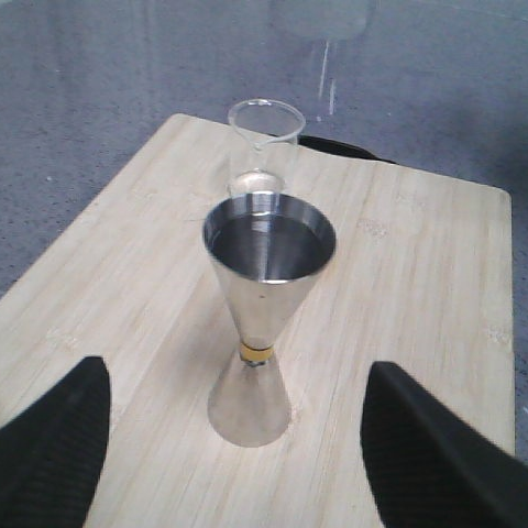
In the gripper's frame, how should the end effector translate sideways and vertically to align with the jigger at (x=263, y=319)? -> Right 9 millimeters; down 21 millimeters.
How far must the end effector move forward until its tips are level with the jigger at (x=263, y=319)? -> 73 millimeters.
